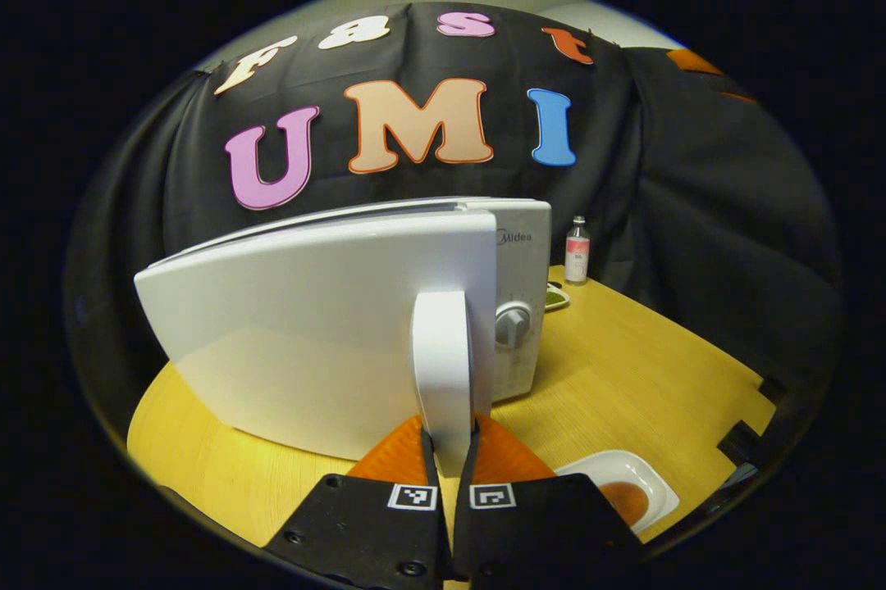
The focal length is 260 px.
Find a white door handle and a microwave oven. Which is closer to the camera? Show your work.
White door handle: pixel (440, 369), depth ≈ 9.0 cm
Microwave oven: pixel (522, 304), depth ≈ 21.1 cm
Depths: 9.0 < 21.1
Answer: white door handle
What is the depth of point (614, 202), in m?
0.66
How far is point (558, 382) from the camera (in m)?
0.31
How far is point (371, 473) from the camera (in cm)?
7.4
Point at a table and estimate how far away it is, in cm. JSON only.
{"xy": [627, 369], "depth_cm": 30.5}
